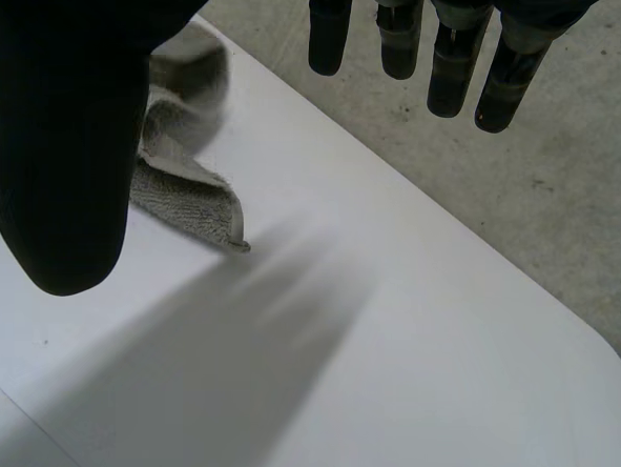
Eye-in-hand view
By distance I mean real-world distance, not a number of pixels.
Pixel (607, 380) from pixel (537, 164), distance? approx. 27 cm
is the camera less than 100 cm away from pixel (451, 202) yes
Work out how far pixel (618, 130) is from the camera's viewpoint. approx. 49 cm
From this vantage point, how far off is pixel (363, 104)? approx. 61 cm
Which is the far one, pixel (607, 380) or pixel (352, 64)? pixel (352, 64)
Depth estimate for pixel (537, 164), please. approx. 54 cm
What's the distance from my viewpoint to pixel (416, 220)? approx. 53 cm
